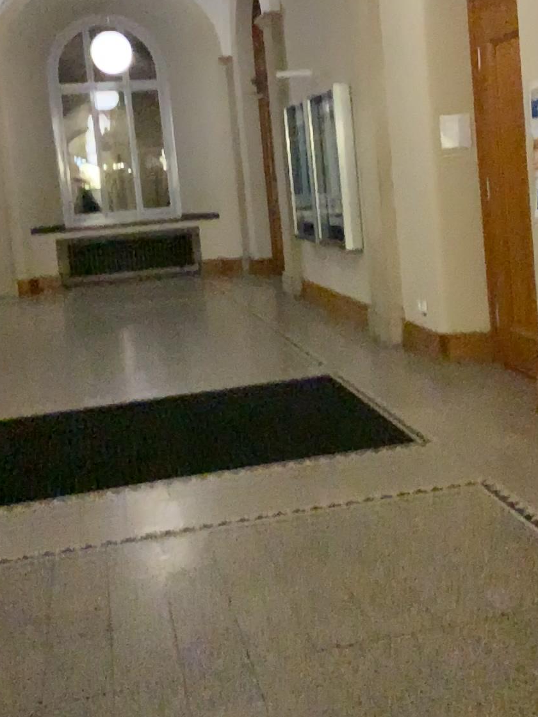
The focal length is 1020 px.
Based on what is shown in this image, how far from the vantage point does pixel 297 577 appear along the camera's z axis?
3.70 m

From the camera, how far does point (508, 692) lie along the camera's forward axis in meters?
2.78

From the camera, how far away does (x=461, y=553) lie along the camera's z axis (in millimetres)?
3767

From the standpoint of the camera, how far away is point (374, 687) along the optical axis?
2.88 m

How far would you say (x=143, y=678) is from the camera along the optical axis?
3093 mm

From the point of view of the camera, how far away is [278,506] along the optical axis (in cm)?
451

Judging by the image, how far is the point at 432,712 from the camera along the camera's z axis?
8.96 feet

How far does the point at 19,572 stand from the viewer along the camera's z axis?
399cm

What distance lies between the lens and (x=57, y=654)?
10.8ft
